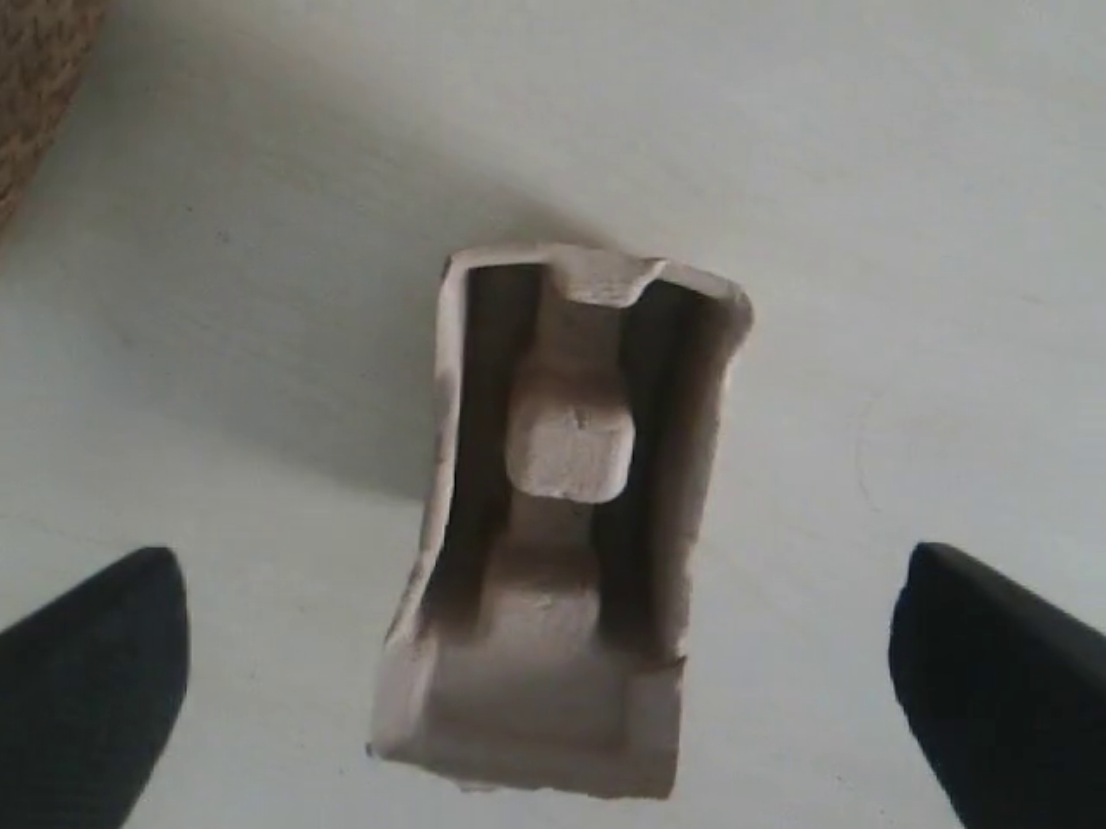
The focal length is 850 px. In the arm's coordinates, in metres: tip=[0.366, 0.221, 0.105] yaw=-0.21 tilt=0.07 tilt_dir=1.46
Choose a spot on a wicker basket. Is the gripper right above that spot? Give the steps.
Wicker basket: pixel (33, 69)
Spot straight below the gripper: (546, 450)
Error right in the image ≈ -0.101 m
Error up in the image ≈ 0.072 m
Image right, in the arm's axes = (cos(yaw), sin(yaw)) = (cos(-0.21), sin(-0.21)) = (0.978, -0.208)
Image up, in the arm's axes = (-sin(yaw), cos(yaw)) = (0.208, 0.978)
Move = error right * image right + error up * image up = -0.101 * (0.978, -0.208) + 0.072 * (0.208, 0.978) = (-0.084, 0.091) m
Target = tip + move = (0.366, 0.221) + (-0.084, 0.091) = (0.282, 0.312) m
Distance to move = sqrt((-0.084)^2 + 0.091^2) = 0.124 m
Lined up (within 0.02 m)? 0.124 >= 0.02, so no
